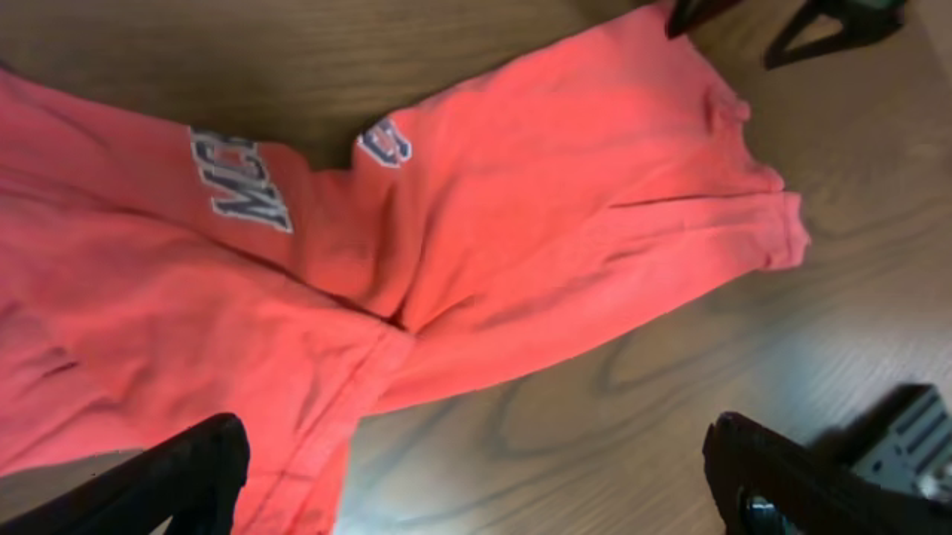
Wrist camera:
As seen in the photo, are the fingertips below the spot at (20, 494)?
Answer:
no
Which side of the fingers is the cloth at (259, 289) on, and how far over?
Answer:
left: 123 mm
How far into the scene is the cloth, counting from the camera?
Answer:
269 mm
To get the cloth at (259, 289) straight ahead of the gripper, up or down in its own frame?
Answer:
down
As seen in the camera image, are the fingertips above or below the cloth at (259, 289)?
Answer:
below
